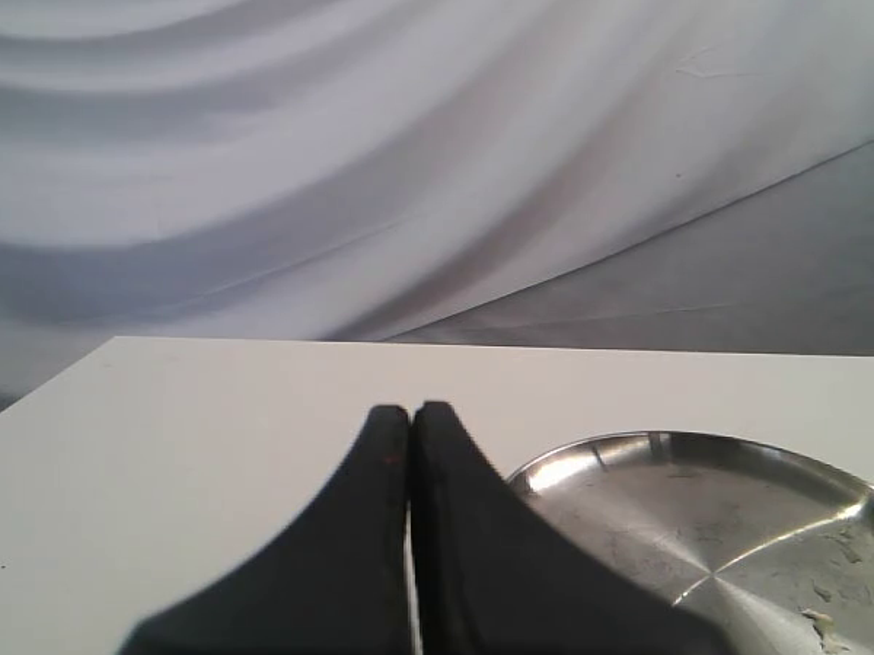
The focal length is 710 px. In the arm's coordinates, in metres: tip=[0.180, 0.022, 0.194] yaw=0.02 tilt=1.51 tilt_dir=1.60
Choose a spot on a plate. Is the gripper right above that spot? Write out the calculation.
Plate: at (699, 534)
Going straight down, the gripper lands: below the image
Gap right in the image ≈ 0.163 m
Gap up in the image ≈ 0.242 m
Image right, in the arm's axes = (cos(yaw), sin(yaw)) = (cos(0.02), sin(0.02)) = (1.000, 0.020)
Image up, in the arm's axes = (-sin(yaw), cos(yaw)) = (-0.020, 1.000)
Move = gap right * image right + gap up * image up = 0.163 * (1.000, 0.020) + 0.242 * (-0.020, 1.000) = (0.158, 0.245) m
Target = tip + move = (0.180, 0.022) + (0.158, 0.245) = (0.338, 0.267) m
Length of the move = sqrt(0.158^2 + 0.245^2) = 0.292 m
Lined up (within 0.02 m)? 0.292 >= 0.02, so no
